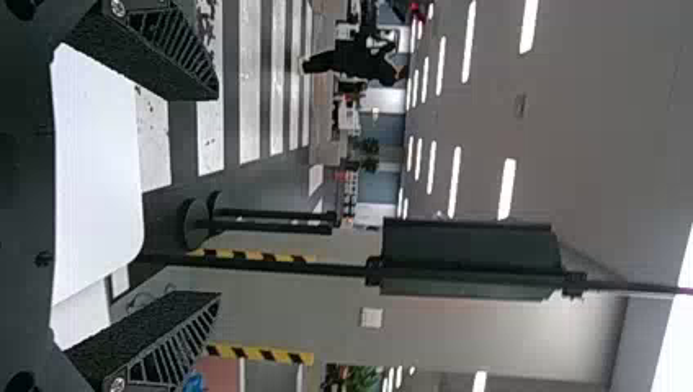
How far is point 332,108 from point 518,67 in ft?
15.88

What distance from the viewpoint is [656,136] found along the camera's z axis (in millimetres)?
1996

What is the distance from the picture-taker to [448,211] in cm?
646.3

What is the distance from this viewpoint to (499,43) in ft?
14.99

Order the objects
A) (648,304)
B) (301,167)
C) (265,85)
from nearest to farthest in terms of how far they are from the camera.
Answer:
1. (648,304)
2. (265,85)
3. (301,167)

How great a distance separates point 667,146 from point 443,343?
1.68m

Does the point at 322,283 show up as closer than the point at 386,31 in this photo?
Yes

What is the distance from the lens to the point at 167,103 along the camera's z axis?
1877 mm

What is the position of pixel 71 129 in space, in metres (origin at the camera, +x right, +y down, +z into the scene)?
(-0.319, -0.074, 0.399)

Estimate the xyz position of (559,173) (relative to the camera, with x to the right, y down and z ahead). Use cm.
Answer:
(173.6, -17.2, 295.0)

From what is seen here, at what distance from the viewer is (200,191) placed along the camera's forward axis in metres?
2.32

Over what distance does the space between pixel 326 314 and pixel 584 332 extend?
5.239ft

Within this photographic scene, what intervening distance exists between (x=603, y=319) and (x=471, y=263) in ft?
4.49

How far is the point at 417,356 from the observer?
2226mm

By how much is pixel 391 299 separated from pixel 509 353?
811 millimetres

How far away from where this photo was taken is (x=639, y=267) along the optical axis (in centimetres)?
203.7

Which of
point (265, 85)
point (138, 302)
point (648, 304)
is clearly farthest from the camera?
point (265, 85)

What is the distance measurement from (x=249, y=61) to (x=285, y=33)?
52.24 inches

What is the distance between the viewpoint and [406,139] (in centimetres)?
1405.5

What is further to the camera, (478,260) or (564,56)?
(564,56)

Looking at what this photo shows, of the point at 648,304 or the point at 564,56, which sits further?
the point at 564,56

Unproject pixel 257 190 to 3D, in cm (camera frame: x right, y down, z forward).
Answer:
(-94.4, -4.2, 354.3)

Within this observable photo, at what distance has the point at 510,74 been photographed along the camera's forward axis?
162.41 inches
